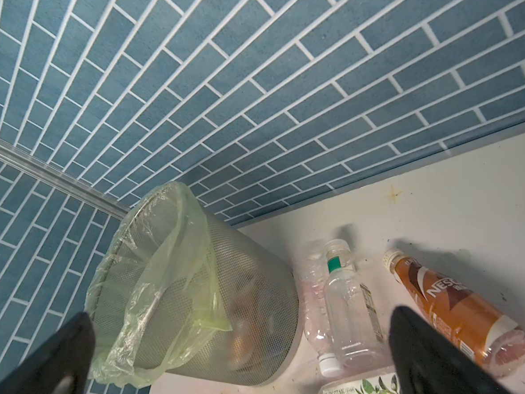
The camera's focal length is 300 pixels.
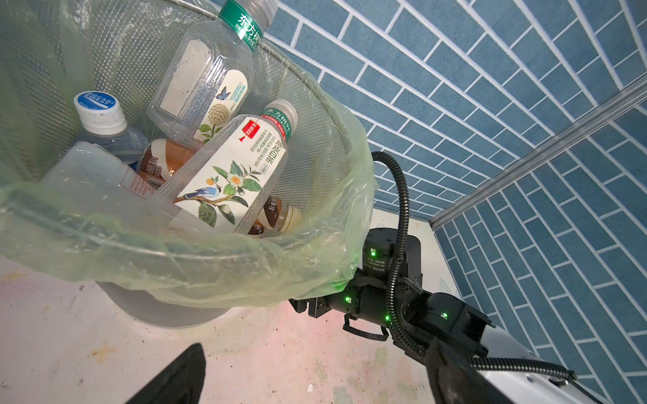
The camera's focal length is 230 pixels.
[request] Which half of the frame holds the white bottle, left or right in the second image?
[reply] left
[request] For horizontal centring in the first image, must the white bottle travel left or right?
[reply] left
